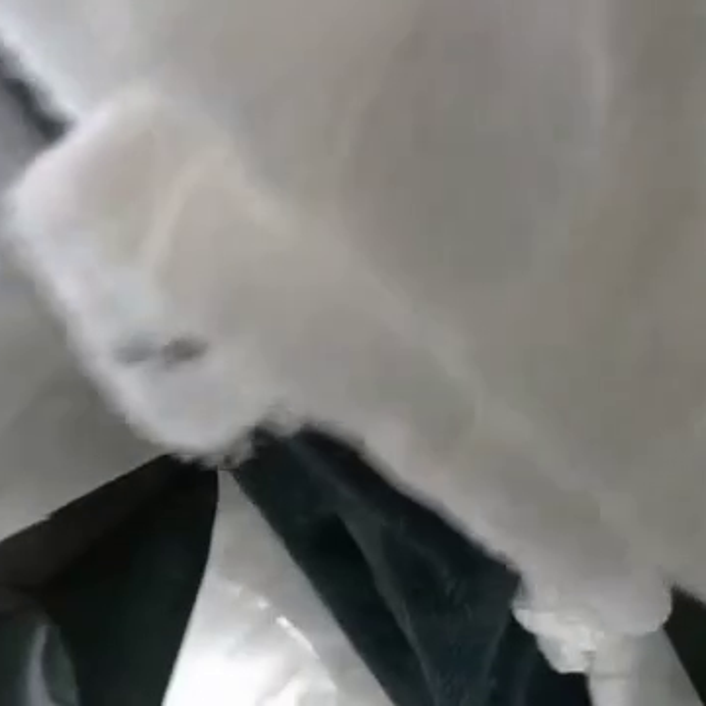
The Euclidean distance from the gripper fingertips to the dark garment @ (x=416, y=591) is 2.6 centimetres.
